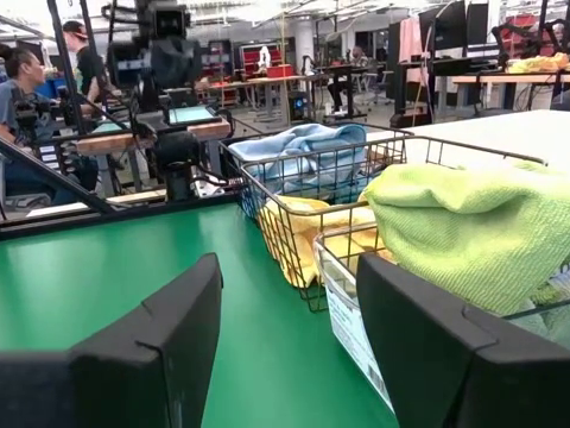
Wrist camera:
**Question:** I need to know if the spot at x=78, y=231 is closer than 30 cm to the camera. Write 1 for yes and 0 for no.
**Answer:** 0

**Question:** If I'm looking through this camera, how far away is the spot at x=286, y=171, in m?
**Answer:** 0.604 m

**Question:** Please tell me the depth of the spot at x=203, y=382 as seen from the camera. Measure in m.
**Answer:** 0.083 m

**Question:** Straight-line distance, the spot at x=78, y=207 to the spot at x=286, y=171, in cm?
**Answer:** 47.0 cm

